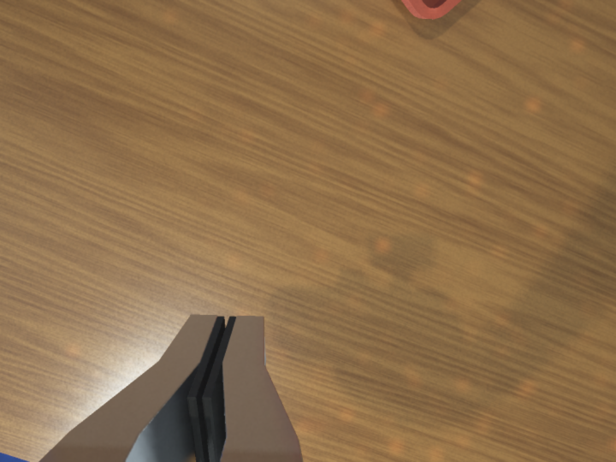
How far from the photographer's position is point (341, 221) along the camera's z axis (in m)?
0.401

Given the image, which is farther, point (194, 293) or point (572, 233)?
point (194, 293)

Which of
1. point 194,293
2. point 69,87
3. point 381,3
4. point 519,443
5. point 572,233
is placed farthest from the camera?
point 519,443

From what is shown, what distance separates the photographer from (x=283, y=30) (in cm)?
33.6

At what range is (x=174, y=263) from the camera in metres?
0.431

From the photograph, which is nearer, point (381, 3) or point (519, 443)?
point (381, 3)

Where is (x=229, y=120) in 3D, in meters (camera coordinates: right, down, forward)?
(-0.064, -0.091, 0.368)

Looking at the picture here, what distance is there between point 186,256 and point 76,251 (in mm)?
107

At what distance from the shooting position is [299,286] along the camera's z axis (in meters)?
0.433

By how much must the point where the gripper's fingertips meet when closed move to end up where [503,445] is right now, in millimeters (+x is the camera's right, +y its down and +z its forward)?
(239, 214, 404)

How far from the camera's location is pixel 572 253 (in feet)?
1.315

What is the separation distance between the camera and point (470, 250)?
0.406 meters

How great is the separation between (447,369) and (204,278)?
26.6 cm

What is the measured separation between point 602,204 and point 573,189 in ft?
0.097

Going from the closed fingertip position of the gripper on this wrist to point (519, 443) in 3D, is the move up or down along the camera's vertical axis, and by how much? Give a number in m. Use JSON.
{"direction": "down", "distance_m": 0.211}

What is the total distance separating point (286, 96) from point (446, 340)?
284mm

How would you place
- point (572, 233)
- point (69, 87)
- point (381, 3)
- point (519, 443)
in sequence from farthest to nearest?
point (519, 443)
point (572, 233)
point (69, 87)
point (381, 3)

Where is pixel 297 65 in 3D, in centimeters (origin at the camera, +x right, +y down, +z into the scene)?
(-0.8, -12.8, 34.7)

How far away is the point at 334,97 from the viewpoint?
0.355 m

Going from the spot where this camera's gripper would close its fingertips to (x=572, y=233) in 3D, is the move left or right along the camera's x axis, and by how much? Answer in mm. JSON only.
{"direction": "right", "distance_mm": 249}

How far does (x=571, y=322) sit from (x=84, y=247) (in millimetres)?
473

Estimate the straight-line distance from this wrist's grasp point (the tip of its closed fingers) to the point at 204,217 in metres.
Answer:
0.316

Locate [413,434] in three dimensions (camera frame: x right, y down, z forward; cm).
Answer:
(12.0, 23.1, 51.0)

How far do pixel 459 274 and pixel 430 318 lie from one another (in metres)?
0.055

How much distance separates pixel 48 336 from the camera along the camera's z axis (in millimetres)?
480

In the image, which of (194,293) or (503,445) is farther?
(503,445)

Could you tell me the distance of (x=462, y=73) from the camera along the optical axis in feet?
1.121
